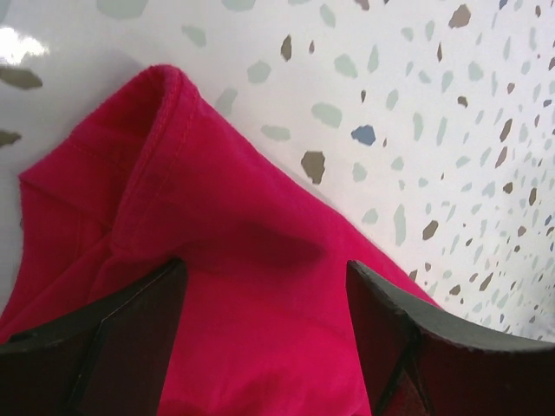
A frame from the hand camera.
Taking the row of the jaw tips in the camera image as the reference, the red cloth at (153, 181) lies above it.
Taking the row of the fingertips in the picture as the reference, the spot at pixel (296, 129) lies above it.
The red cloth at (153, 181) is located 5.8 cm from the end effector's fingertips.
